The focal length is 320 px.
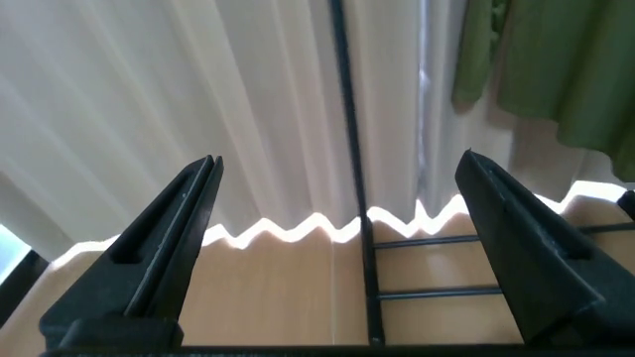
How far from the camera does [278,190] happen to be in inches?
36.74

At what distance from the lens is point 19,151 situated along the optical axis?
0.929 meters

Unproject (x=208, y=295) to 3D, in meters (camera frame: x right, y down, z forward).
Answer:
(-0.313, 0.355, 0.984)

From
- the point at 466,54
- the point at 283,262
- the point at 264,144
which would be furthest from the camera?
the point at 283,262

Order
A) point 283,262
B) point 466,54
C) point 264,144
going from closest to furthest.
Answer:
point 466,54
point 264,144
point 283,262

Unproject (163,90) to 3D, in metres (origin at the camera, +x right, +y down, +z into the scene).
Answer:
(-0.344, -0.201, 0.753)

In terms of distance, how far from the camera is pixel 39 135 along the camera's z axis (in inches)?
34.79

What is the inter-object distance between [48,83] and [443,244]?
43.24 inches

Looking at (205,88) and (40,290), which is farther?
(40,290)

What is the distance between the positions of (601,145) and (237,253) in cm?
95.4

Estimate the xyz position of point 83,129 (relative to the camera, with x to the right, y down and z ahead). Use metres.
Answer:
(-0.603, -0.128, 0.859)

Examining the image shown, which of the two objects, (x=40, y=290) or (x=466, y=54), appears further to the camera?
(x=40, y=290)

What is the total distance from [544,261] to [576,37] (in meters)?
0.589

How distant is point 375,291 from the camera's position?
0.853 m

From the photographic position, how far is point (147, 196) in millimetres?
1029

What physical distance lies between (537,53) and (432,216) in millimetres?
533

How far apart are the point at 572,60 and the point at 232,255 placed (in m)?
0.983

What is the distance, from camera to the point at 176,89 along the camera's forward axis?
0.762m

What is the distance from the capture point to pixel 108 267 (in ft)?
0.341

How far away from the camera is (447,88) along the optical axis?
712mm

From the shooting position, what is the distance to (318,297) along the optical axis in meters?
0.903

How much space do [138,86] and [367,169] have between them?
2.038 ft

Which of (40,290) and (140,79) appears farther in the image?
(40,290)
